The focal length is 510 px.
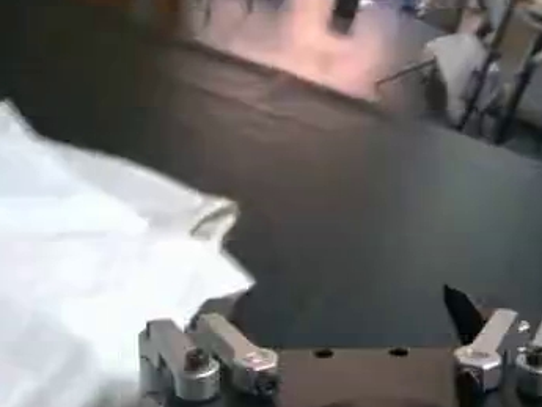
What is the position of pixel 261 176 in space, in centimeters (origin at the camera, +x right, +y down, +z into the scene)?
(-0.6, -1.9, 35.7)

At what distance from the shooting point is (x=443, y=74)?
3.207m

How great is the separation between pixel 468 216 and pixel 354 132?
0.439 feet

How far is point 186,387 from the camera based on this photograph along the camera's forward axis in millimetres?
127

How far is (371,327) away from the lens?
25.5 cm

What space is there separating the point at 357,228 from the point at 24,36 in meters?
0.350

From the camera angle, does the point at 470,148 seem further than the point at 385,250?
Yes

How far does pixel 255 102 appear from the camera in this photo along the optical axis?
0.462m

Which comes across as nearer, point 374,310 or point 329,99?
point 374,310

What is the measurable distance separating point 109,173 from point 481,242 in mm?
246

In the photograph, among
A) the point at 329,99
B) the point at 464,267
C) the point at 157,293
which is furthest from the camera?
the point at 329,99

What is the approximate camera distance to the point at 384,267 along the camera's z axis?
298mm

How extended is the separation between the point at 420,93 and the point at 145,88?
3.227 metres

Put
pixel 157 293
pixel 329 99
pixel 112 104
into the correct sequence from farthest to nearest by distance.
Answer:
1. pixel 329 99
2. pixel 112 104
3. pixel 157 293

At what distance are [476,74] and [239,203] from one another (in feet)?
10.984

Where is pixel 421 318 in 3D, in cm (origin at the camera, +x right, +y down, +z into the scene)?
(8.0, 6.1, 26.7)

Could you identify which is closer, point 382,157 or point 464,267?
point 464,267

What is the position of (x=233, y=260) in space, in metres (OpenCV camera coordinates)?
(-0.019, 0.030, 0.278)

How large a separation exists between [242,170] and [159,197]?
0.240 ft

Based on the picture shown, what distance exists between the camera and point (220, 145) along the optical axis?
381mm

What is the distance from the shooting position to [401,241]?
1.070 feet

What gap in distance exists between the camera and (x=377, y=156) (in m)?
0.424

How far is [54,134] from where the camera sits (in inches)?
13.59
